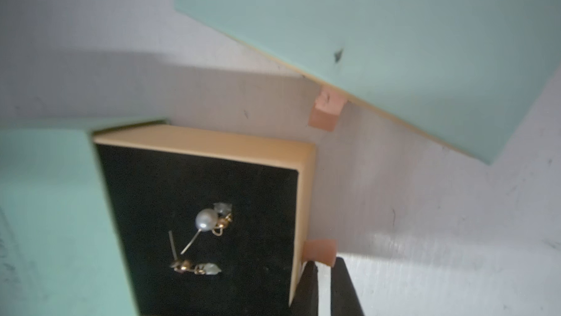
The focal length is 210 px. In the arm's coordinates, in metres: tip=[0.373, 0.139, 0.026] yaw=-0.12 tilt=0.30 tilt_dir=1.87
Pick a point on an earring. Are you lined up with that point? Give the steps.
Earring: at (209, 221)
Spot straight below the gripper: (314, 252)
Gap right in the image: about -0.048 m
Gap up in the image: about 0.017 m
Image right, in the arm's axes = (cos(yaw), sin(yaw)) = (cos(-0.12), sin(-0.12)) = (0.993, -0.120)
Image up, in the arm's axes = (-sin(yaw), cos(yaw)) = (0.120, 0.993)
Move = gap right * image right + gap up * image up = -0.048 * (0.993, -0.120) + 0.017 * (0.120, 0.993) = (-0.046, 0.023) m
New position = tip + move = (0.373, 0.139) + (-0.046, 0.023) = (0.327, 0.162) m
Length of the move = sqrt((-0.046)^2 + 0.023^2) = 0.051 m
Lined up (within 0.02 m)? 0.051 >= 0.02, so no
